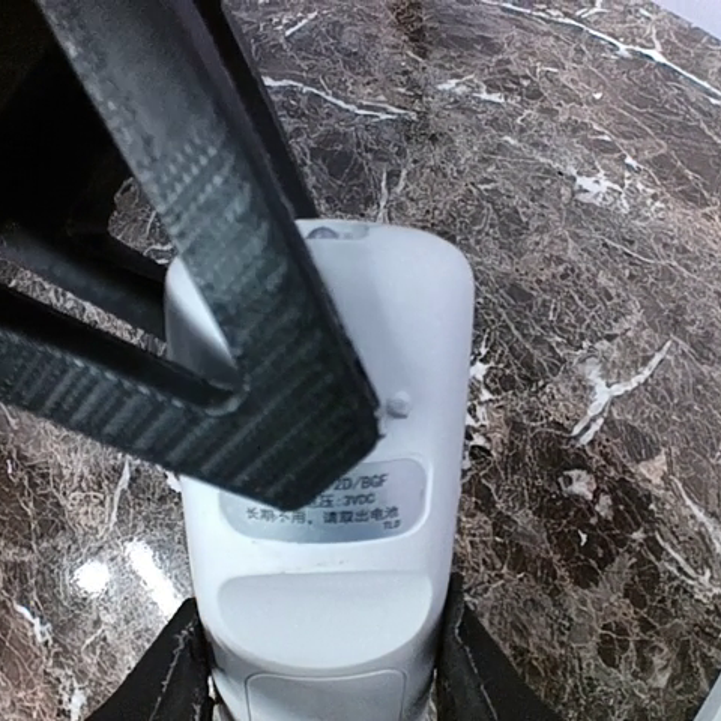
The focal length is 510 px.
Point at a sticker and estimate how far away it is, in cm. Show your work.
Location: (379, 502)
Edges: (229, 522), (425, 492)
Apparent size = sqrt((425 - 229)^2 + (522 - 492)^2) = 198 px
True size ≈ 2.8 cm
Depth = focal length * true size / apparent size = 510 * 2.8 / 198 = 7.2 cm
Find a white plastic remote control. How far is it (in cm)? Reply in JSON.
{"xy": [322, 597], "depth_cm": 7.2}
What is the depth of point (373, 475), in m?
0.068
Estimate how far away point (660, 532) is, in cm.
17.4
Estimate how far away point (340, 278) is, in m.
0.065
